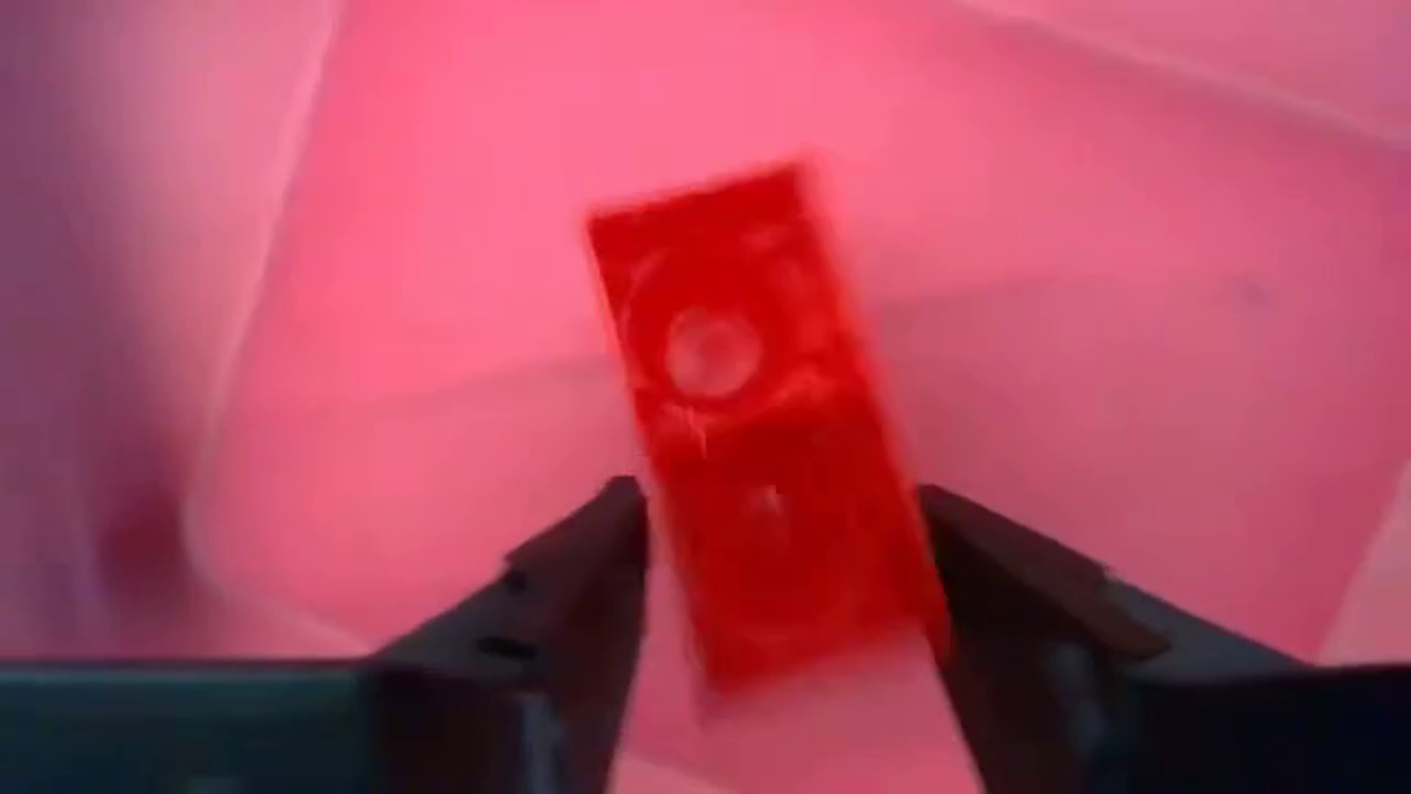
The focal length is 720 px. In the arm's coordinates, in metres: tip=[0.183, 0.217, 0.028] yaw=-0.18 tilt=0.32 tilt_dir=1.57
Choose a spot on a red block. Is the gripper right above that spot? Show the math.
Red block: at (796, 530)
Where the gripper would land: (777, 528)
Error right in the image ~ 0.003 m
Error up in the image ~ 0.003 m
Image right, in the arm's axes = (cos(yaw), sin(yaw)) = (cos(-0.18), sin(-0.18)) = (0.984, -0.179)
Image up, in the arm's axes = (-sin(yaw), cos(yaw)) = (0.179, 0.984)
Move = error right * image right + error up * image up = 0.003 * (0.984, -0.179) + 0.003 * (0.179, 0.984) = (0.003, 0.002) m
New position = tip + move = (0.183, 0.217) + (0.003, 0.002) = (0.186, 0.219) m
Length of the move = sqrt(0.003**2 + 0.002**2) = 0.004 m
Lined up (within 0.02 m)? 0.004 < 0.02, so yes
